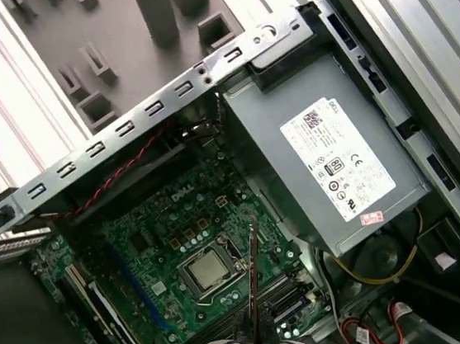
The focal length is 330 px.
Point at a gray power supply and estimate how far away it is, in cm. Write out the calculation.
Location: (322, 153)
Edge pixels: (276, 87), (375, 230)
Apparent size = √((375 − 276)² + (230 − 87)²) = 174 px
True size ≈ 11.7 cm
Distance from the camera = focal length × true size / apparent size = 330 × 11.7 / 174 = 22.2 cm
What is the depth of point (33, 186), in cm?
19.8
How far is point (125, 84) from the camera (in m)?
0.366
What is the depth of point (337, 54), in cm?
21.5
